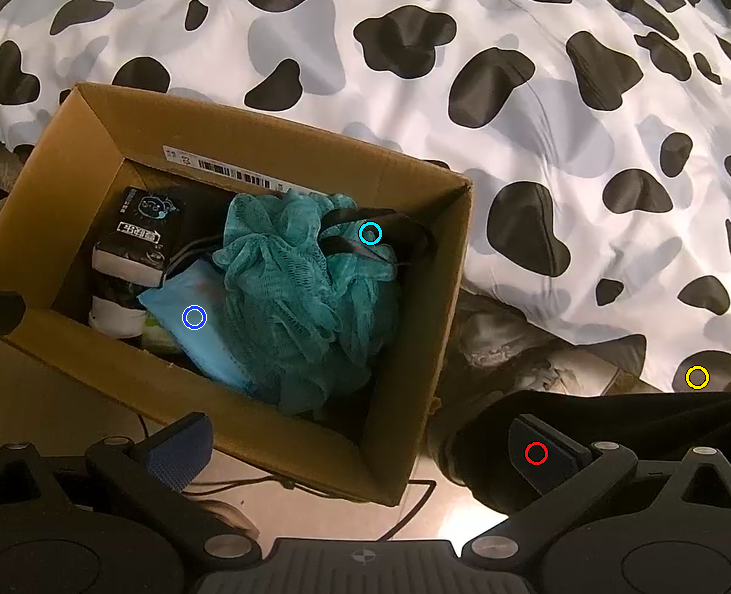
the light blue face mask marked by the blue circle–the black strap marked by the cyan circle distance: 12.9 cm
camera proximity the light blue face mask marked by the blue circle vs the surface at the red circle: the surface at the red circle
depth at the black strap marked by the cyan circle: 25.8 cm
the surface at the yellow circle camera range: 33.4 cm
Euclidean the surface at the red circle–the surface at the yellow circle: 34.5 cm
